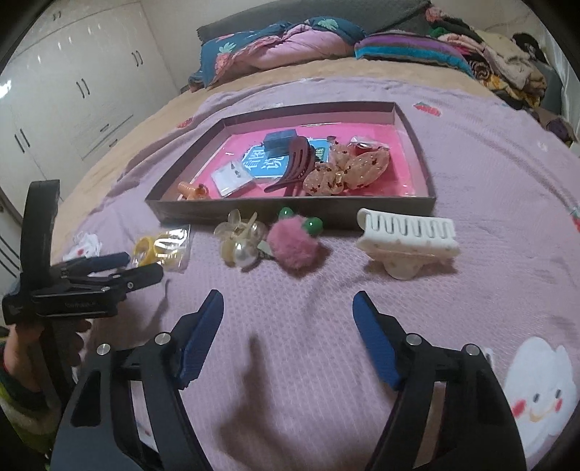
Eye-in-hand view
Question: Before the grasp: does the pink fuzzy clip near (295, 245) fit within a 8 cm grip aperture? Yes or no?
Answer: yes

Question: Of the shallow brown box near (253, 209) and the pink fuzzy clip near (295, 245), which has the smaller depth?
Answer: the pink fuzzy clip

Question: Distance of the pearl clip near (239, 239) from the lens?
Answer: 18 cm

